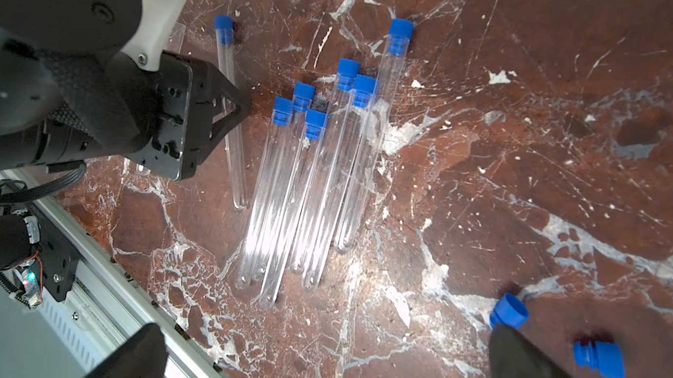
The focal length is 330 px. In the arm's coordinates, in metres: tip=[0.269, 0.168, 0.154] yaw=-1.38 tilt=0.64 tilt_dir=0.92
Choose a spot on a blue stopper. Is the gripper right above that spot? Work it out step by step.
Blue stopper: pixel (599, 356)
Going straight down, the gripper lands at: (419, 229)
Offset right in the picture ~ 0.096 m
Offset up in the picture ~ -0.051 m
Picture right, in the arm's axes = (cos(yaw), sin(yaw)) = (cos(-1.38), sin(-1.38)) = (0.190, -0.982)
Picture up, in the arm's axes = (-sin(yaw), cos(yaw)) = (0.982, 0.190)
Move = offset right * picture right + offset up * picture up = 0.096 * (0.190, -0.982) + (-0.051) * (0.982, 0.190) = (-0.032, -0.104) m
Goal = tip + move = (0.269, 0.168) + (-0.032, -0.104) = (0.237, 0.064) m
Distance to move = sqrt((-0.032)**2 + (-0.104)**2) = 0.109 m
Lined up (within 0.02 m)? 0.109 >= 0.02, so no
